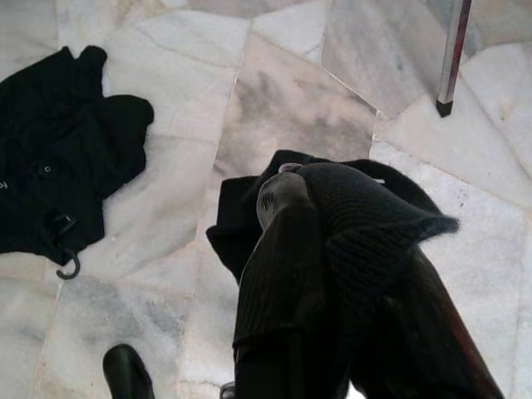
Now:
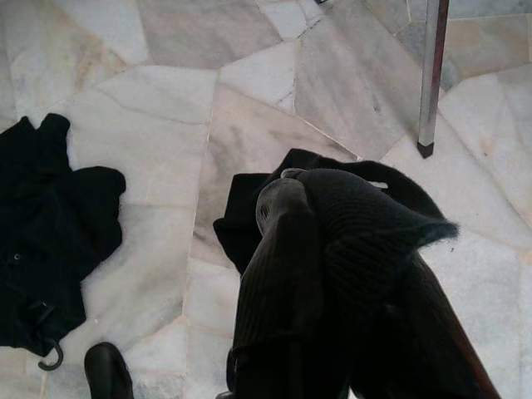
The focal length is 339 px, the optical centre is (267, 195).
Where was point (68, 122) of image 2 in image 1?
[105, 55]
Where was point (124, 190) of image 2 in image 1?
[151, 121]
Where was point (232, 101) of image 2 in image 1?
[261, 49]
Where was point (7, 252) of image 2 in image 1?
[38, 164]
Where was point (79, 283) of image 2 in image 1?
[101, 202]
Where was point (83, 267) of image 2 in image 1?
[107, 186]
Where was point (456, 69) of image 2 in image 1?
[482, 36]
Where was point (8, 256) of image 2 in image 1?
[39, 168]
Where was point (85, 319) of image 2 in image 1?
[103, 236]
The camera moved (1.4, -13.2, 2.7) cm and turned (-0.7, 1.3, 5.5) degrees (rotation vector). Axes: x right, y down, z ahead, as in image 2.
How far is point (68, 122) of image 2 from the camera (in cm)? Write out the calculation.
Match in image 1: (105, 55)
Lens distortion: small
Without the rotation = (105, 55) rotated by (0.7, -1.3, -5.5) degrees = (81, 65)
Shift in y = 65 - 122 = -57 px
Pixels from centre = 65 - 195 = -130 px
Depth = (focal length · move down - pixels from centre · move ahead) / shift = (339 · (-13.2) - (-130) · 2.7) / (-57) = (-4474.8 - (-351)) / (-57) = -4123.8 / (-57) = 72.3 cm
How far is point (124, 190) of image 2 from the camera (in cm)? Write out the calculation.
Match in image 1: (151, 121)
Lens distortion: small
Without the rotation = (151, 121) rotated by (0.7, -1.3, -5.5) degrees = (135, 128)
Shift in y = 128 - 190 = -62 px
Pixels from centre = 128 - 195 = -67 px
Depth = (focal length · move down - pixels from centre · move ahead) / shift = (339 · (-13.2) - (-67) · 2.7) / (-62) = (-4474.8 - (-180.9)) / (-62) = -4293.9 / (-62) = 69.3 cm
